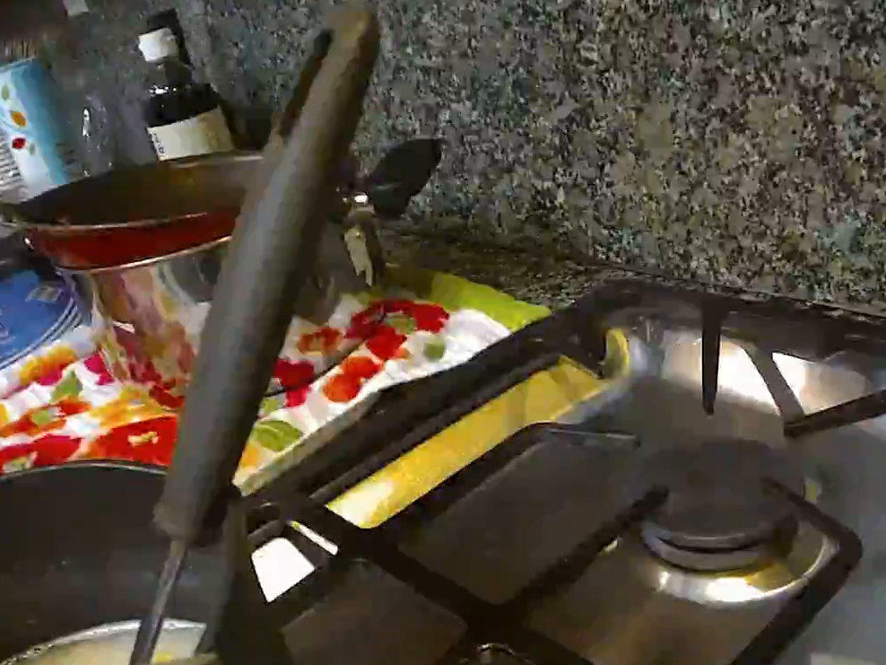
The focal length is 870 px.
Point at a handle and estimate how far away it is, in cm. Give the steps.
Position in the image: (278, 223)
Endpoints: (169, 537), (356, 7)
Apparent size = √((356 - 169)² + (537 - 7)²) = 562 px
Real size ≈ 12.1 cm
Distance from the camera = focal length · real size / apparent size = 870 · 12.1 / 562 = 18.7 cm
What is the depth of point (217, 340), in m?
0.185
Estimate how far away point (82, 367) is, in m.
0.621
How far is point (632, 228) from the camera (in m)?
0.561
